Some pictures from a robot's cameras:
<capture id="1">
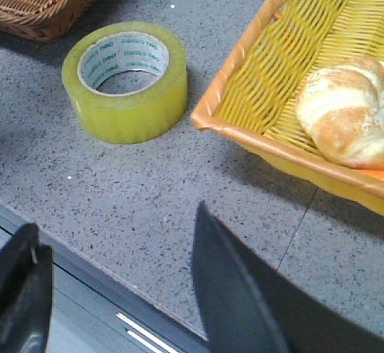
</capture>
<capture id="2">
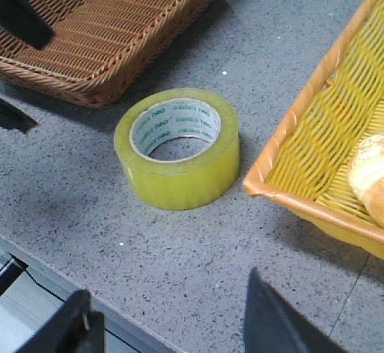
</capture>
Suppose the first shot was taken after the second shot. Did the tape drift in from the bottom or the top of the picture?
The bottom
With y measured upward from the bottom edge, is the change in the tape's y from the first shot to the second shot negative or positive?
Negative
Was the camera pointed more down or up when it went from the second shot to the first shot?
Down
